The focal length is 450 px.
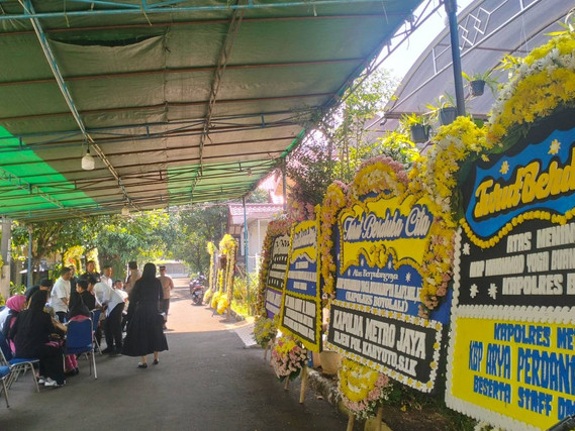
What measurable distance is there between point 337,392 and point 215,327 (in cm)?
811

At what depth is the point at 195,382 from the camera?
673 cm

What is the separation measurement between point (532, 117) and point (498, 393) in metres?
1.44

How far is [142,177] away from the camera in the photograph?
419 inches

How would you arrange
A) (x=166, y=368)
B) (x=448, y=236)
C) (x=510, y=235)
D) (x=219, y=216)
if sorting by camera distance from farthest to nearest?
(x=219, y=216) > (x=166, y=368) > (x=448, y=236) > (x=510, y=235)

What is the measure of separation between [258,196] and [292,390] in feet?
91.2

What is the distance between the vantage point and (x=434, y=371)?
296cm

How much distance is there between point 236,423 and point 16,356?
3739mm

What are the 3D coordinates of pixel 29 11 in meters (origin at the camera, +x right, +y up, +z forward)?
(-2.15, 1.70, 3.71)

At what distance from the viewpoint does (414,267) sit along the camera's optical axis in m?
3.30

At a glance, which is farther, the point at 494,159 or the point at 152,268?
the point at 152,268

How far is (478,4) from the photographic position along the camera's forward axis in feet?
27.7

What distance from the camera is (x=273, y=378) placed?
6.87 metres

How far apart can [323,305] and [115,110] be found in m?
3.98

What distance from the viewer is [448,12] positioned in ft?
14.6

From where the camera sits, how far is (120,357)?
910 centimetres

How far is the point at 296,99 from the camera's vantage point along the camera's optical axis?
7.13 m

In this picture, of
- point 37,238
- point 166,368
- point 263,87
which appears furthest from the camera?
point 37,238

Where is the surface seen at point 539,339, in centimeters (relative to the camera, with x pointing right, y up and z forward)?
(120, -59, 220)

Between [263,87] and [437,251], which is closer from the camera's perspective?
[437,251]

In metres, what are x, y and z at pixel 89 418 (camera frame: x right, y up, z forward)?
(-2.32, -2.37, 5.22)

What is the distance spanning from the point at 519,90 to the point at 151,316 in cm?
726

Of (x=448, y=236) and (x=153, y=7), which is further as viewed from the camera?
(x=153, y=7)
